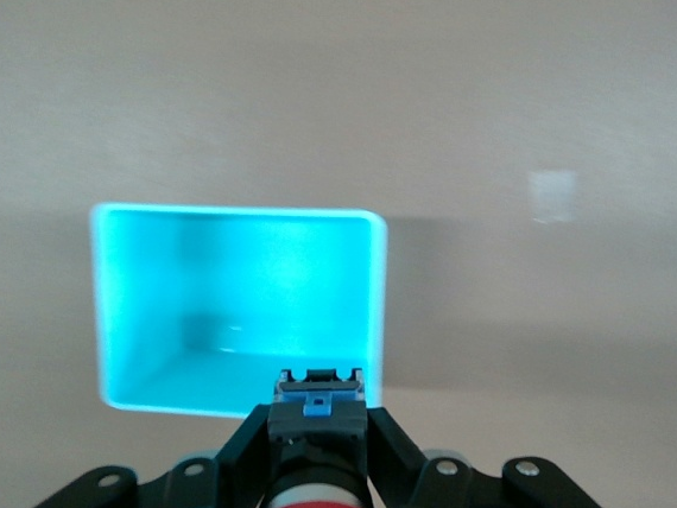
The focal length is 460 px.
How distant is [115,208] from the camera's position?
23.1 centimetres

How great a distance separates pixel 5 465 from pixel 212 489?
335 mm

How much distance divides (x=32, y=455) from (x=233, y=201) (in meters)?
0.24

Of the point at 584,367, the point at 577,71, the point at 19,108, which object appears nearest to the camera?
the point at 577,71

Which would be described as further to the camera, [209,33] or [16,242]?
[16,242]

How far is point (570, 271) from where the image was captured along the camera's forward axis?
0.27 meters

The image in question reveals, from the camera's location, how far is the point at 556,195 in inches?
10.59

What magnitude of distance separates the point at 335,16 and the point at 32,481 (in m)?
0.38

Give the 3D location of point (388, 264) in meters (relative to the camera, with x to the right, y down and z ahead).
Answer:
(0.031, 0.006, 0.286)

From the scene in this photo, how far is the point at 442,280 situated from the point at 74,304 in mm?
246

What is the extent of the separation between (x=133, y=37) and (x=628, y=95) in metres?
0.30

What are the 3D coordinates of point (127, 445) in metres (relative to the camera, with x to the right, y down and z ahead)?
(-0.148, 0.134, 0.324)

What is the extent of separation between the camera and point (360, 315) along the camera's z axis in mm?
292

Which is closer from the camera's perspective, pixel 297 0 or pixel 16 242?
pixel 297 0

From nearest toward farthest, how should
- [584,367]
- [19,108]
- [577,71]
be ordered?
[577,71] → [584,367] → [19,108]

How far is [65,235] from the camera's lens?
1.013 feet

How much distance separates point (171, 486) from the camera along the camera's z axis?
102 millimetres

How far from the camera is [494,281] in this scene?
0.28 m

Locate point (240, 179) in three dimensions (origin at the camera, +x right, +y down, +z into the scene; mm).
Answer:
(-61, -46, 290)

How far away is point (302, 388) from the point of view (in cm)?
14.2

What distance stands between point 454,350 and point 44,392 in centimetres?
28.4

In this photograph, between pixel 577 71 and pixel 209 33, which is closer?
pixel 577 71

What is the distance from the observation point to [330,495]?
0.336 feet
